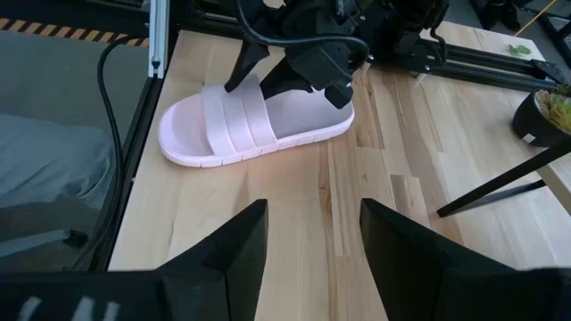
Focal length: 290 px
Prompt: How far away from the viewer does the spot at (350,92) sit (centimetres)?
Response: Roughly 32.6 centimetres.

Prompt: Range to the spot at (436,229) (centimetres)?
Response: Roughly 36.9 centimetres.

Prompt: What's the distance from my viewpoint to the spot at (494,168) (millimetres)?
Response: Roughly 446 millimetres.

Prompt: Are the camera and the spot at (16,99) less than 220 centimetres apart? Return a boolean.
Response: True

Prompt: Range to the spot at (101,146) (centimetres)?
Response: Roughly 34.0 centimetres.

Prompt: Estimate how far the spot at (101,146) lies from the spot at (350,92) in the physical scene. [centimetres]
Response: Roughly 29.9 centimetres.

